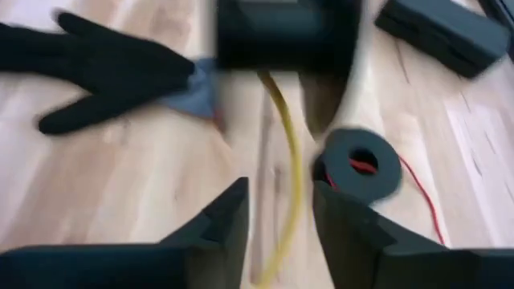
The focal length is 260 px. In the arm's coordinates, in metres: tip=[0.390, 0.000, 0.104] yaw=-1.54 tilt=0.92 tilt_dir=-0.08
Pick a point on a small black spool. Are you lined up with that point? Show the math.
Small black spool: at (354, 144)
Spot straight below the gripper: (252, 241)
Error right in the image ≈ 0.080 m
Error up in the image ≈ 0.073 m
Image right, in the arm's axes = (cos(yaw), sin(yaw)) = (cos(-1.54), sin(-1.54)) = (0.031, -1.000)
Image up, in the arm's axes = (-sin(yaw), cos(yaw)) = (1.000, 0.031)
Move = error right * image right + error up * image up = 0.080 * (0.031, -1.000) + 0.073 * (1.000, 0.031) = (0.075, -0.078) m
Target = tip + move = (0.390, 0.000) + (0.075, -0.078) = (0.465, -0.078) m
Length of the move = sqrt(0.075^2 + (-0.078)^2) = 0.108 m
Lined up (within 0.02 m)? 0.108 >= 0.02, so no
